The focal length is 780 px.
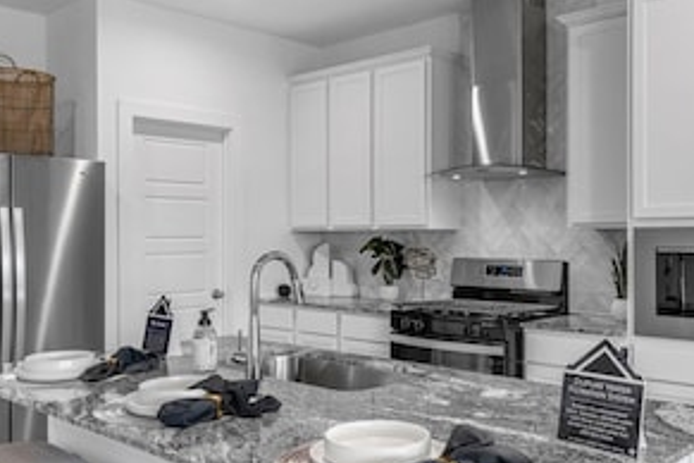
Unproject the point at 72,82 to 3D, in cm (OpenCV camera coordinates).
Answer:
(-162, -88, 473)

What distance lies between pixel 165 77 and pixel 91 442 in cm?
288

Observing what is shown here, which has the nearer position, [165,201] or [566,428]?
[566,428]

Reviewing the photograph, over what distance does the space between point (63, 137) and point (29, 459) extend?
2940 mm

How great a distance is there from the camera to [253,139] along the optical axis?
530cm

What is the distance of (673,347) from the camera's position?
10.7 ft

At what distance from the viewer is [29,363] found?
2.26 meters

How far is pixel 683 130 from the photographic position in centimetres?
324

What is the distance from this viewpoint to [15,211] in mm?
4039

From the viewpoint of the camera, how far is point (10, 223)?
4023mm

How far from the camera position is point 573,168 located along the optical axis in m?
3.94

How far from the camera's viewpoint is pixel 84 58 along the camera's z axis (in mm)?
4620

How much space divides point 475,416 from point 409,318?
2378mm

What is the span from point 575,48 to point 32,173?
9.35 feet

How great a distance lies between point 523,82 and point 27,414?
10.3 feet

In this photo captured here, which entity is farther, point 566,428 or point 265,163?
point 265,163

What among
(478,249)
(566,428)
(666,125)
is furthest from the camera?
(478,249)

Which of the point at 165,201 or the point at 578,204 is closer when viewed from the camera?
the point at 578,204

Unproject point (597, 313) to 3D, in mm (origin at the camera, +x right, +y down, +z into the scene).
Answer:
(1358, 447, 4187)

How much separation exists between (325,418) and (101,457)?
0.95 metres

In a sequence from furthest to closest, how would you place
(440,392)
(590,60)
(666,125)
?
(590,60)
(666,125)
(440,392)

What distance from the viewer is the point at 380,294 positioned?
5.28m

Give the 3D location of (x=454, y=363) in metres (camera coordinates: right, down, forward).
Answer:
(0.55, 0.67, 3.96)
